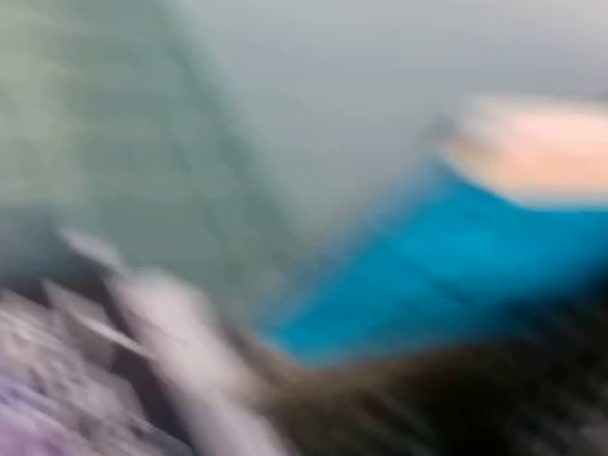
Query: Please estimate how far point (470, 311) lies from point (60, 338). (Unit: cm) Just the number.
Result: 19.1
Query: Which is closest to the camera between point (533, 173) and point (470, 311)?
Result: point (533, 173)
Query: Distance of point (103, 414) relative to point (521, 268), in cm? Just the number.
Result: 18.9
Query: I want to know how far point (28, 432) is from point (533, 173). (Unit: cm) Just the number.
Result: 20.4
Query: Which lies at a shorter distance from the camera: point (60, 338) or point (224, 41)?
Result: point (60, 338)
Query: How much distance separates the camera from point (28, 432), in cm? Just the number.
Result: 33.9
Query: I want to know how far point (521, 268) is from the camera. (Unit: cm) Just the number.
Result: 45.3
